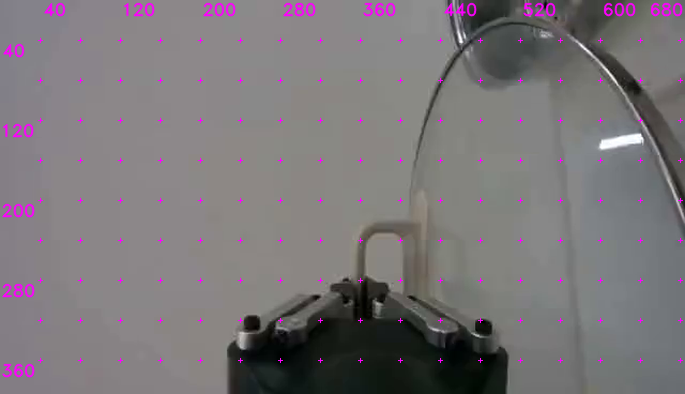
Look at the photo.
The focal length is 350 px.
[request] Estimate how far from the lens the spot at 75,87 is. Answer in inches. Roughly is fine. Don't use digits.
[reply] twenty-two inches
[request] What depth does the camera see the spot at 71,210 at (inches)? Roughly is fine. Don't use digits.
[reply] twenty-two inches
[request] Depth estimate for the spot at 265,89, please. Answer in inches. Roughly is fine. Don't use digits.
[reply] twenty-two inches
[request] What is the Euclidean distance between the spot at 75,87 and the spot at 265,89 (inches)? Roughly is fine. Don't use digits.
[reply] twelve inches
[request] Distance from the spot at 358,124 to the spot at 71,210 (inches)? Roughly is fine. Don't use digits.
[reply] nineteen inches
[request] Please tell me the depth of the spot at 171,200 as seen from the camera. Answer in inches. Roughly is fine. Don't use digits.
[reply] twenty-two inches
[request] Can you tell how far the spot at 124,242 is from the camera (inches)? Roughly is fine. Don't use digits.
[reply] twenty-two inches
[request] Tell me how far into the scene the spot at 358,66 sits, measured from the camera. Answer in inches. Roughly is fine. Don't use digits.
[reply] twenty-two inches
